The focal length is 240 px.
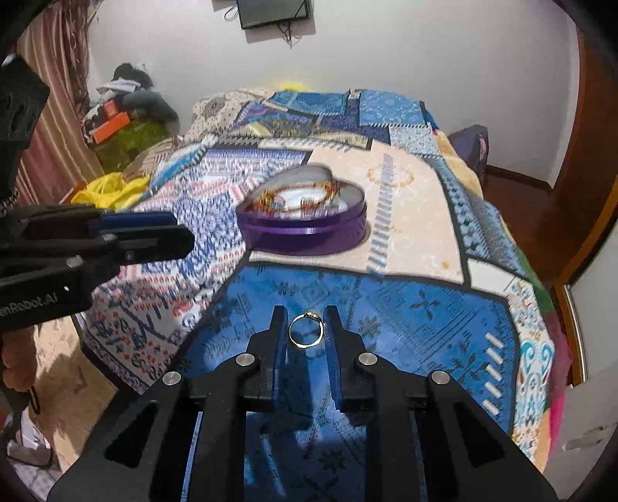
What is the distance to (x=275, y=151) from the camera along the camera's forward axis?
312mm

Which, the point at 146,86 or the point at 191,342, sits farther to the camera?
the point at 146,86

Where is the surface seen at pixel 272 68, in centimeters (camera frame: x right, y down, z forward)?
(-17.3, -113.2, 111.4)

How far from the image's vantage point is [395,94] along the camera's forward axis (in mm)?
586

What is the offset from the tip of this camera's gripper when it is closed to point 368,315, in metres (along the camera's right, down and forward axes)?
(0.038, -0.002, 0.002)

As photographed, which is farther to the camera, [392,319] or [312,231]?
[312,231]

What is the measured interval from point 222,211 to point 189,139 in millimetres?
517

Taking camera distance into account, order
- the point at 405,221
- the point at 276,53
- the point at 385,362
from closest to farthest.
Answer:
the point at 385,362 → the point at 405,221 → the point at 276,53

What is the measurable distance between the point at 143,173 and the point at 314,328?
1145 millimetres

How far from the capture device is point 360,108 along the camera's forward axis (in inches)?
23.96

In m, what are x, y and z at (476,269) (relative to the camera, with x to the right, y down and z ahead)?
(0.128, 0.010, 0.140)

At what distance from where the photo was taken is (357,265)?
162 millimetres

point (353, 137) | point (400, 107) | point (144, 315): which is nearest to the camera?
point (144, 315)

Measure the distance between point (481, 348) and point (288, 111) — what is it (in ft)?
2.46

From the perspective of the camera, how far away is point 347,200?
0.600 ft

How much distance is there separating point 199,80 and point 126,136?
628 millimetres

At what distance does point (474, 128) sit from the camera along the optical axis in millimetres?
934

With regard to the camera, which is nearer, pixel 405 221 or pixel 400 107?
pixel 405 221

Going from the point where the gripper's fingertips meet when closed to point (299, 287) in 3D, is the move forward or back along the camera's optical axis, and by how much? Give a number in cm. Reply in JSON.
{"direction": "forward", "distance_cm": 2.9}

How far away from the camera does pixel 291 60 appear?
3.467 ft

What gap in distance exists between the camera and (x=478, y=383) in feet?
0.29

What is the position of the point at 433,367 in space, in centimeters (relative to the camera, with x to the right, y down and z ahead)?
(6.9, 5.8, 10.0)

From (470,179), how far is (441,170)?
0.264 ft

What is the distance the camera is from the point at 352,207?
0.16 m

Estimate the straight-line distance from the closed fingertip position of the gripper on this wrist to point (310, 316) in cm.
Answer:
1.3

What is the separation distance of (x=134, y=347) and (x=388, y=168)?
30.7cm

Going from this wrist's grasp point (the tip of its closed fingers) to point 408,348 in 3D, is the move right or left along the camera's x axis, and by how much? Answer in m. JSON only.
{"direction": "right", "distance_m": 0.056}
